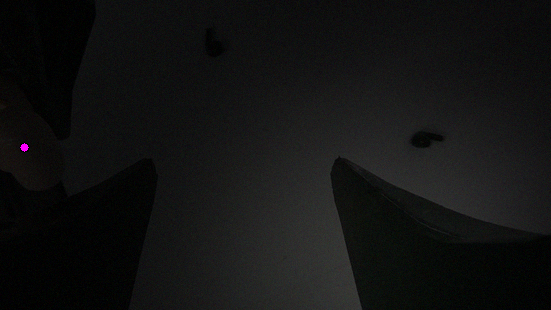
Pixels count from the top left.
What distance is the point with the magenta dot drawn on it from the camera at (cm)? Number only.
14.3
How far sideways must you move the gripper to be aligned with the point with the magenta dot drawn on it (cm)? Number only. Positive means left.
9.6
